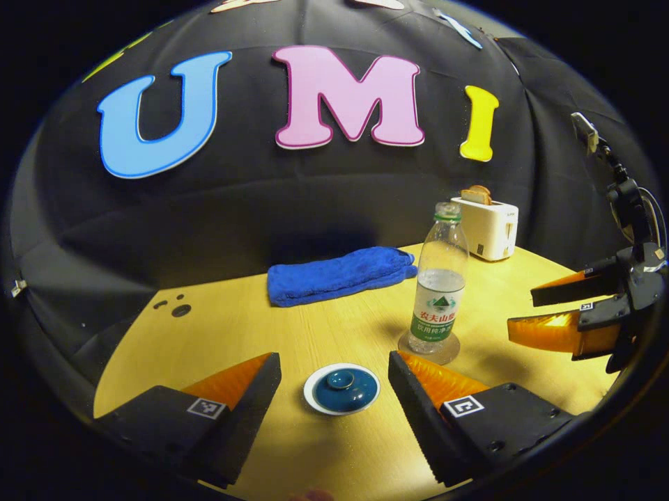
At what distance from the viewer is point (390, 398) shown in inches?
8.10

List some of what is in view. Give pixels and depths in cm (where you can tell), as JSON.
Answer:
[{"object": "round translucent coaster", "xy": [445, 352], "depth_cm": 26.2}, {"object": "white toaster", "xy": [488, 225], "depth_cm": 47.3}, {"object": "dark blue knobbed lid", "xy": [341, 390], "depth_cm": 17.6}, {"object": "clear water bottle", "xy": [439, 287]}, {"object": "folded blue towel", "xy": [337, 274], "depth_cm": 52.0}]

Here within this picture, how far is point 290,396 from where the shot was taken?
0.723ft

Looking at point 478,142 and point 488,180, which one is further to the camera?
point 488,180

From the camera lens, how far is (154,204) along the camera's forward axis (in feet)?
1.179

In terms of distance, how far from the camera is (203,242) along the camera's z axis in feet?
1.501

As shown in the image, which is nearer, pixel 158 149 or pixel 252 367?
pixel 252 367

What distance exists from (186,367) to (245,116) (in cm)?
53.1

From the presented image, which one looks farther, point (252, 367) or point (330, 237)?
point (330, 237)

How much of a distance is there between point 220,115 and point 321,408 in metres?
0.544

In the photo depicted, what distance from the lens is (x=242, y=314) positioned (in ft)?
1.354

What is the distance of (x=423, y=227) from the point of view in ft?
2.048

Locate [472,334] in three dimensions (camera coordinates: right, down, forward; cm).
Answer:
(22.5, 15.2, 28.8)

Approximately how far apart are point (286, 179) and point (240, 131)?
15.5 cm

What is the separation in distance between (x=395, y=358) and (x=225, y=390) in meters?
0.106

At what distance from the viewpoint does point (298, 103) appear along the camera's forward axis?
1.167 ft

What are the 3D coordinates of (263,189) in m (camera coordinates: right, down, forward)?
(-0.147, -0.146, 0.436)

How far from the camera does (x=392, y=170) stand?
0.494 meters
